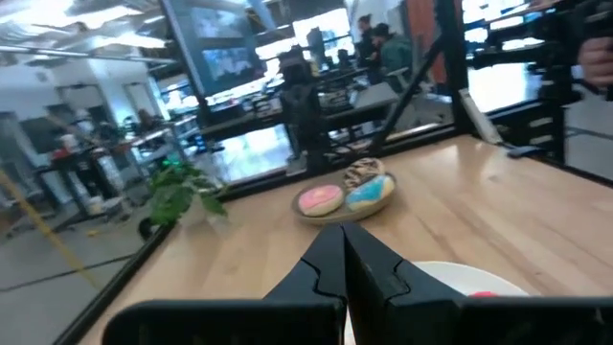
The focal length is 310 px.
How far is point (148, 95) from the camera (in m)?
4.02
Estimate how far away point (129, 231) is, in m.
3.00
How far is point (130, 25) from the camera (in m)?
3.86
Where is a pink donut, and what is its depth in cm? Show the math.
Pixel: (320, 200)
Edges: (299, 206), (343, 195)
Size in the image = √((343 − 299)² + (206 − 195)²) = 45 px
Actual size ≈ 7.9 cm
Depth = focal length × actual size / size in the image = 310 × 7.9 / 45 = 54.4 cm
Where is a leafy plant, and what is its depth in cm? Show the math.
Pixel: (182, 182)
Edges: (152, 197), (224, 185)
Size in the image = √((224 − 152)² + (197 − 185)²) = 73 px
Actual size ≈ 16.1 cm
Depth = focal length × actual size / size in the image = 310 × 16.1 / 73 = 68.4 cm
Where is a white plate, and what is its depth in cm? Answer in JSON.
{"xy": [466, 279], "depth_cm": 30.1}
